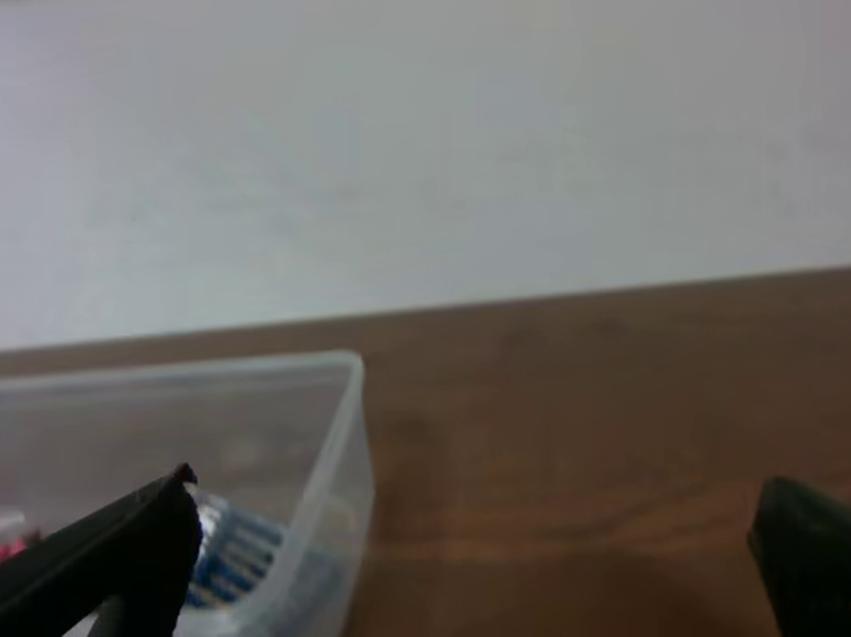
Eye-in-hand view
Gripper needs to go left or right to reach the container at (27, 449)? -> Left
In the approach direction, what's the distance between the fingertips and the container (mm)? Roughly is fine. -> 238 millimetres
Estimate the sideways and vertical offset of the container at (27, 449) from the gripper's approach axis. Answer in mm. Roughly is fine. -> Left: 297 millimetres and down: 173 millimetres
